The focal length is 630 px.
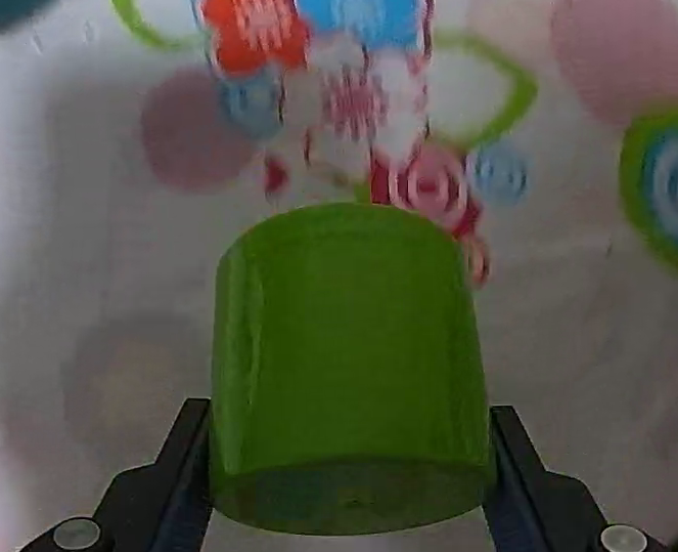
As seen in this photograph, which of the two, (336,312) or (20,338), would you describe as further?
(20,338)

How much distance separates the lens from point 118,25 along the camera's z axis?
0.173 m

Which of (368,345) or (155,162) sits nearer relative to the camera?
(368,345)

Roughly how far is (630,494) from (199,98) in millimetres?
168

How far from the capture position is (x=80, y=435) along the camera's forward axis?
0.159m

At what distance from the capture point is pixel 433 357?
0.098 meters

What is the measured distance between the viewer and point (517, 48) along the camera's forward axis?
0.575 ft

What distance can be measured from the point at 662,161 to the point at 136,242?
157mm

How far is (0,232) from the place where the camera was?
0.542 ft

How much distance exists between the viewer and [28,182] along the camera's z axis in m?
0.167

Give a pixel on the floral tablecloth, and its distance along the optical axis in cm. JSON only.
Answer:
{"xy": [30, 314], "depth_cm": 16.3}

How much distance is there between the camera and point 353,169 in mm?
169

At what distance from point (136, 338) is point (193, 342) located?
16mm

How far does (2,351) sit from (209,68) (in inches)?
3.99

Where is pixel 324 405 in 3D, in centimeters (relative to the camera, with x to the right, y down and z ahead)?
(-0.2, 1.9, 9.2)

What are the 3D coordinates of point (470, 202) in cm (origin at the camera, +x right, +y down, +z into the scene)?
(3.6, -2.0, 16.9)

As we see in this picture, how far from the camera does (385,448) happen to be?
3.50 inches
